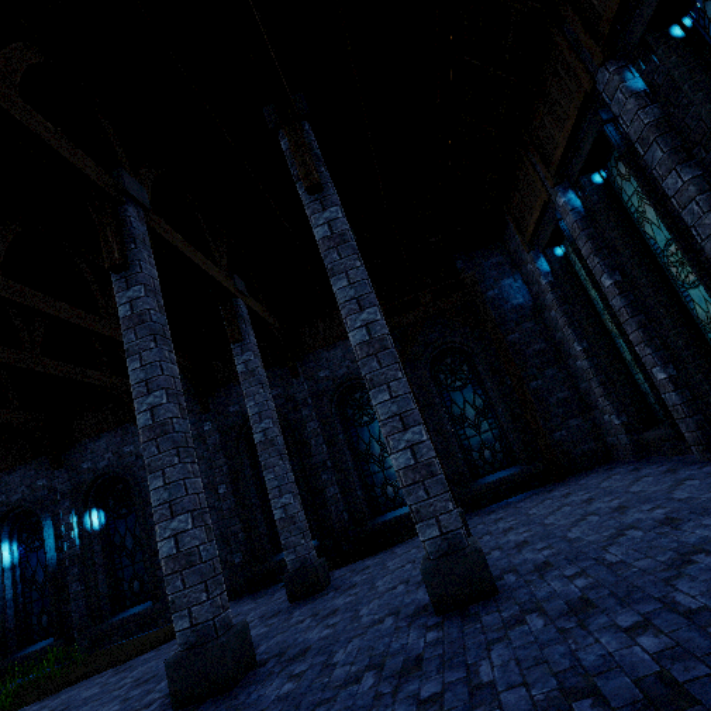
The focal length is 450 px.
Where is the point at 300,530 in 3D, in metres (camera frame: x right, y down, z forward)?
(-1.09, 3.50, 9.34)

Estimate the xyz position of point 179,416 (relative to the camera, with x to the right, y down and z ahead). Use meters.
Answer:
(-2.37, 0.80, 6.27)

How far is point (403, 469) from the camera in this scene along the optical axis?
5315 mm

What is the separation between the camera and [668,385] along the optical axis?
770 cm

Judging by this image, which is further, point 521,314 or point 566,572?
point 521,314

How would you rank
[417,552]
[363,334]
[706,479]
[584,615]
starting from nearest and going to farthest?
[584,615] → [363,334] → [706,479] → [417,552]

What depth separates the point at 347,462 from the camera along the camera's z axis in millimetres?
12976

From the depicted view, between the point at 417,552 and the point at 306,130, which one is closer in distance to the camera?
the point at 306,130

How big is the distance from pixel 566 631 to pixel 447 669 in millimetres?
959

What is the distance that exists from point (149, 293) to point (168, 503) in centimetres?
296

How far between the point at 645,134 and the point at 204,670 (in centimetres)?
856

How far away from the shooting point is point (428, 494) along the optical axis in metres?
5.20

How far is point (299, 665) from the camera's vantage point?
5.07m

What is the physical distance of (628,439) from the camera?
10.3 metres

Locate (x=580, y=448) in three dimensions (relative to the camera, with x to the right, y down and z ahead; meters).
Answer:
(6.12, 2.49, 12.02)

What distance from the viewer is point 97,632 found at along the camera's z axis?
13048mm

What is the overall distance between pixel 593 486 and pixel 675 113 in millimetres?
6832

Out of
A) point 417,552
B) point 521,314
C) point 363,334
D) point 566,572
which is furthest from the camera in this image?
point 521,314

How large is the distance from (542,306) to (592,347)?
2146mm

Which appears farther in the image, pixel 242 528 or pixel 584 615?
pixel 242 528

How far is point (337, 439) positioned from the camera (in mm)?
13074

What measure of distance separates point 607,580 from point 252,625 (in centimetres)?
648

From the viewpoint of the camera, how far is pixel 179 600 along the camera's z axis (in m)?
5.48
